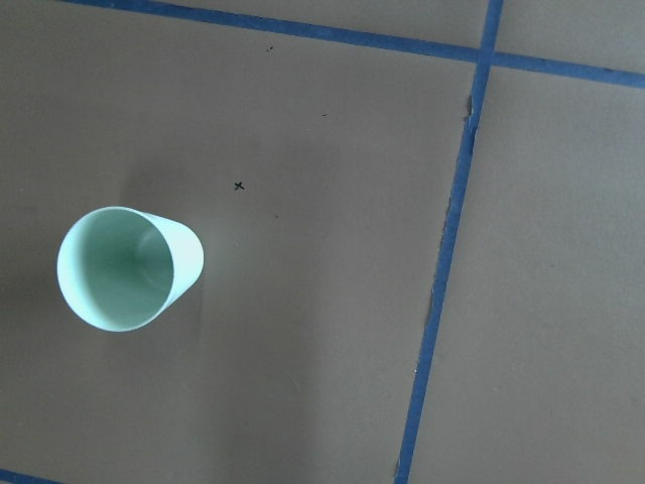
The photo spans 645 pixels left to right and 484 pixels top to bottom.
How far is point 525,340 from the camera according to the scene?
35.3cm

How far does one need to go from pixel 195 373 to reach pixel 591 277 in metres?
0.313

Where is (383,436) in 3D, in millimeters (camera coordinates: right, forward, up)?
(47, 365, -153)

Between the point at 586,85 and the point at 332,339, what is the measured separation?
10.48 inches

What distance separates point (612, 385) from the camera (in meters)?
0.350

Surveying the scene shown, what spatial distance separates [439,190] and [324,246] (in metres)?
0.097

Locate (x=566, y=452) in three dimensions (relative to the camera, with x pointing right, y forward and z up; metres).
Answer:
(0.186, 0.356, -0.162)

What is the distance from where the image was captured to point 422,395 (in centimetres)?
36.1

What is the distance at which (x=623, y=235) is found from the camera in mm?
343

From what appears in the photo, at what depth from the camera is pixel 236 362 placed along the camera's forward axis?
1.212 feet

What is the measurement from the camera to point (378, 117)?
0.350 meters

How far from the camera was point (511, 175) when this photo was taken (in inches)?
13.63

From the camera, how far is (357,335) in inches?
14.23

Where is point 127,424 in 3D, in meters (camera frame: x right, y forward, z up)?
(-0.160, 0.379, -0.149)

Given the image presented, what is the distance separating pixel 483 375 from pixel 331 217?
16.8 cm

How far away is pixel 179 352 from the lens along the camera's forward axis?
1.221ft

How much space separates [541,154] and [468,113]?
0.062 m

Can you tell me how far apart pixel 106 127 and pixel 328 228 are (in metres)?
0.191
